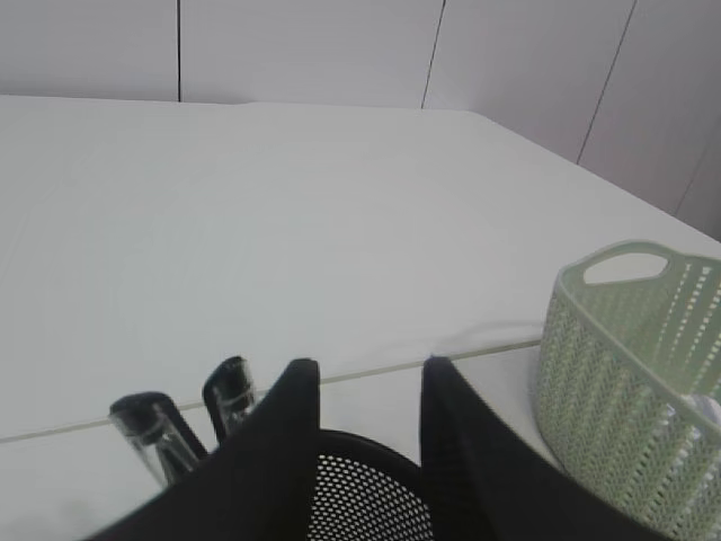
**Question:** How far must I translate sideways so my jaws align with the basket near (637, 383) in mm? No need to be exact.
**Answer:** Right 112 millimeters

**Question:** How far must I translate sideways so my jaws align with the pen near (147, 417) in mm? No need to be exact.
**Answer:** Left 51 millimeters

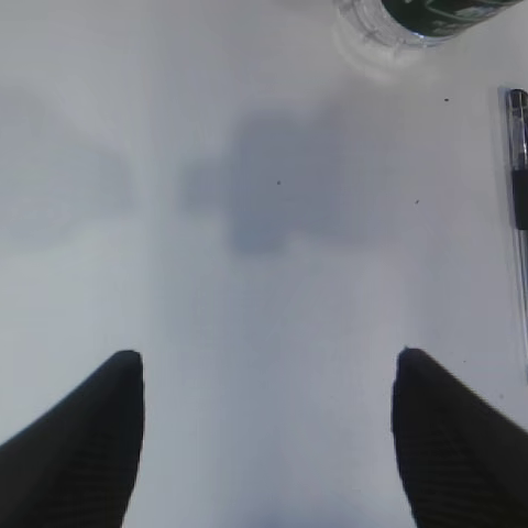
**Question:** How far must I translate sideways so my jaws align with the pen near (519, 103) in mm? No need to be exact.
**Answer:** Right 124 millimeters

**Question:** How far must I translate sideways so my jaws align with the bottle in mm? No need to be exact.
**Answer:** Right 53 millimeters

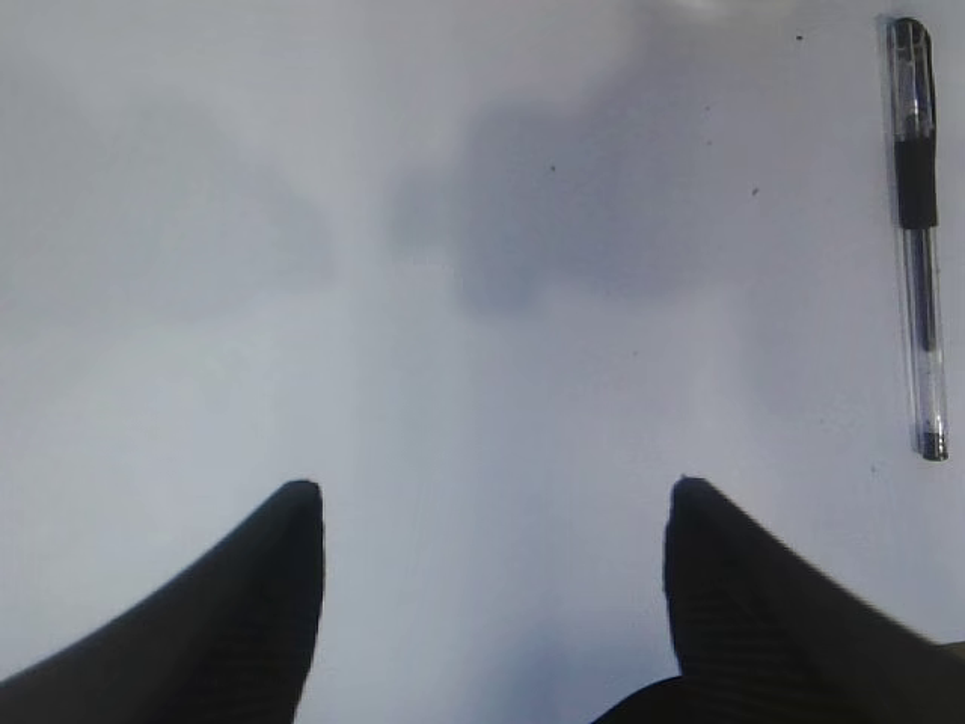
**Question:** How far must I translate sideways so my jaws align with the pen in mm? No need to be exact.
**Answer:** Right 138 millimeters

